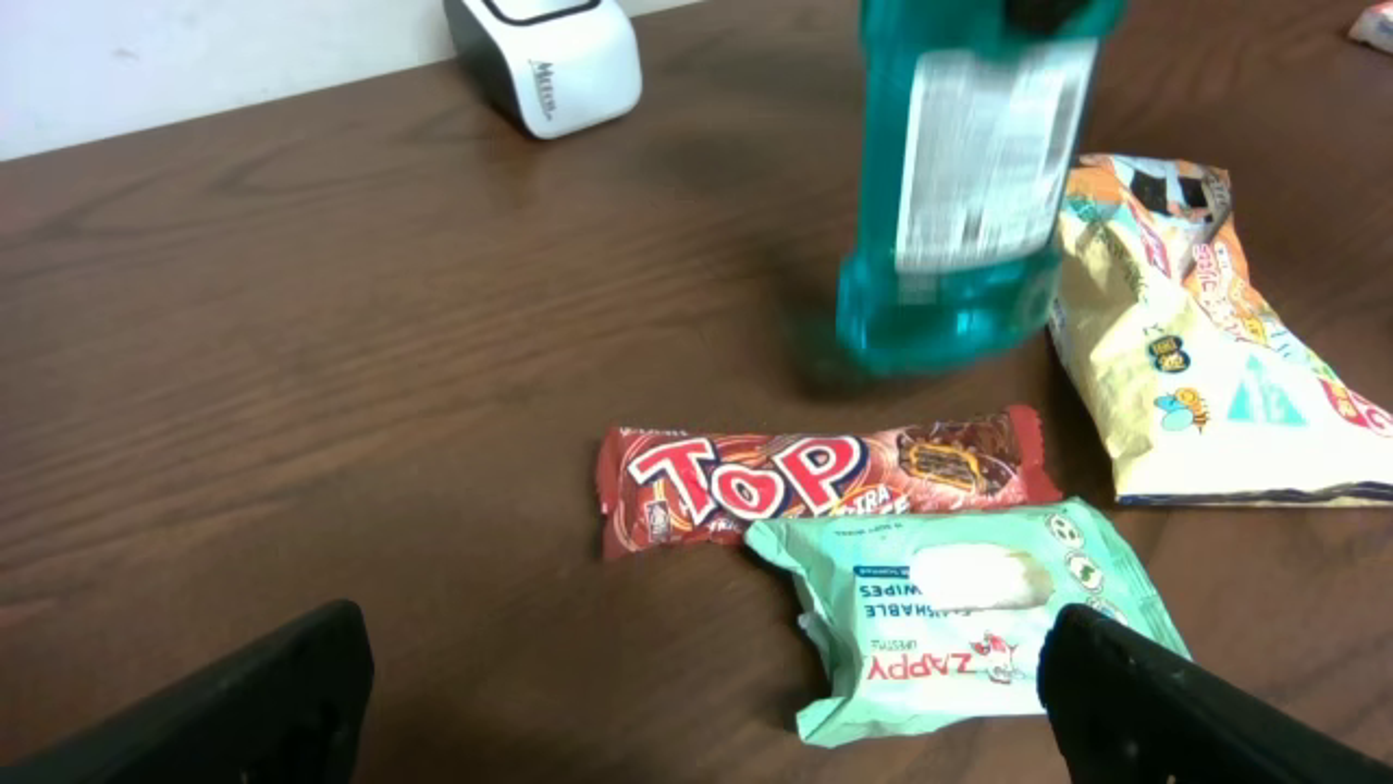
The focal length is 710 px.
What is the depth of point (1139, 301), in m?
0.274
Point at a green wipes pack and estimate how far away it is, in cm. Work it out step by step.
Location: (937, 591)
Edges: (807, 632), (1147, 581)
Size in the image = √((1147 − 807)² + (632 − 581)²) = 344 px
True size ≈ 10.8 cm
Distance from the camera = focal length × true size / size in the image = 710 × 10.8 / 344 = 22.3 cm
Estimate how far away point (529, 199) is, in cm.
40.3
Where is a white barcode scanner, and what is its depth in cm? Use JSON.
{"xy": [549, 51], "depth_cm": 41.2}
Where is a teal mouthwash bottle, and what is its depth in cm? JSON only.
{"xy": [980, 64], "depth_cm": 18.6}
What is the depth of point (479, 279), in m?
0.354
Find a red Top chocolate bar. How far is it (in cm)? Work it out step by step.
Location: (688, 486)
Edges: (599, 494), (1041, 445)
Size in the image = √((1041 − 599)² + (494 − 445)²) = 445 px
True size ≈ 17.0 cm
Distance from the camera = focal length × true size / size in the image = 710 × 17.0 / 445 = 27.1 cm
